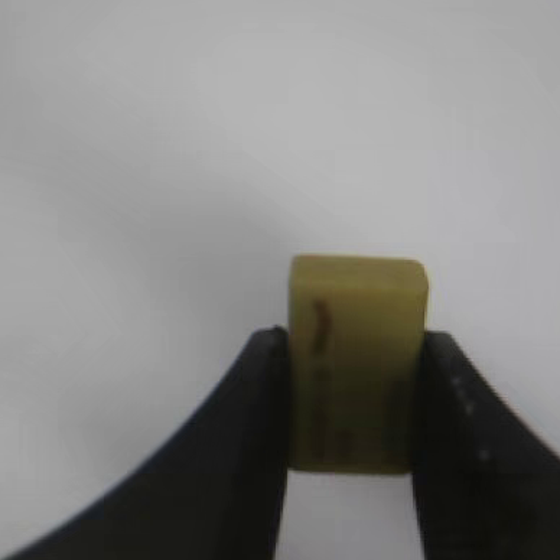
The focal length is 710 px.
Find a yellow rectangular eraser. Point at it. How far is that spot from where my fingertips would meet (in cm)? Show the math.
Where the fingertips would meet: pixel (351, 402), depth ≈ 12.0 cm
Yellow rectangular eraser: pixel (358, 309), depth ≈ 10.4 cm
Forward = object depth - fingertip depth = 10.4 - 12.0 = -1.6 cm
Right of the fingertips ≈ 0.1 cm
Down from the fingertips ≈ -1.8 cm
Straight-line distance = sqrt(forward^2 + right^2 + down^2) = sqrt((-1.6)^2 + 0.1^2 + (-1.8)^2) = 2.4 cm
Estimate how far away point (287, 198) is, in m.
0.260
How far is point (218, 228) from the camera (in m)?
0.252
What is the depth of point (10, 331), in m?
0.230
